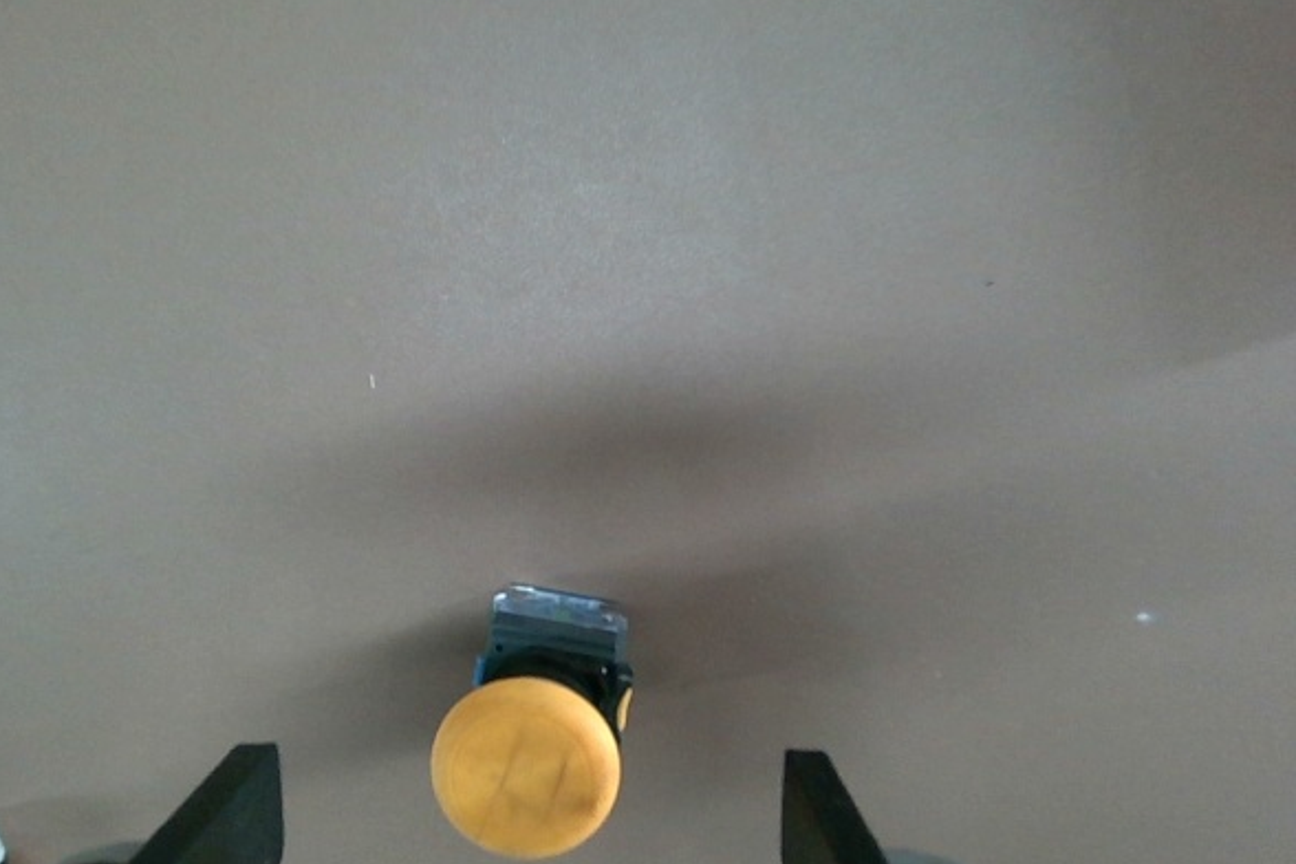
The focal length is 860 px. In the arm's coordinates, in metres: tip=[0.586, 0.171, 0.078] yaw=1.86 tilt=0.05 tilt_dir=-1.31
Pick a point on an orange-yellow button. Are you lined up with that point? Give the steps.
Orange-yellow button: at (525, 763)
Going straight down, the gripper lands at: (543, 755)
Error right in the picture ≈ -0.004 m
Error up in the picture ≈ -0.002 m
Picture right, in the arm's axes = (cos(yaw), sin(yaw)) = (cos(1.86), sin(1.86)) = (-0.285, 0.958)
Picture up, in the arm's axes = (-sin(yaw), cos(yaw)) = (-0.958, -0.285)
Move = error right * picture right + error up * picture up = -0.004 * (-0.285, 0.958) + (-0.002) * (-0.958, -0.285) = (0.003, -0.003) m
New position = tip + move = (0.586, 0.171) + (0.003, -0.003) = (0.589, 0.168) m
Distance to move = sqrt(0.003^2 + (-0.003)^2) = 0.004 m
Lined up (within 0.02 m)? 0.004 < 0.02, so yes
